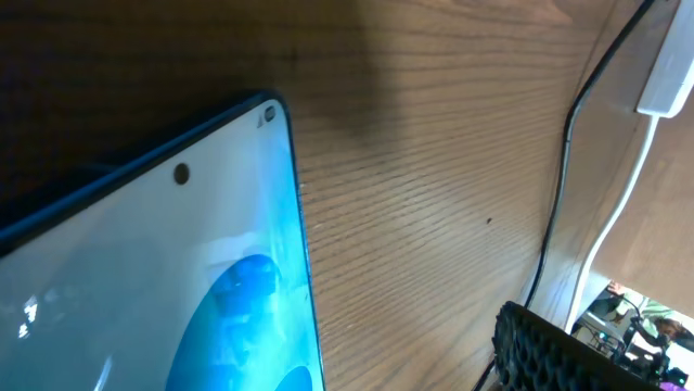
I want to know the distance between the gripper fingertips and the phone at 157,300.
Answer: approx. 4.7cm
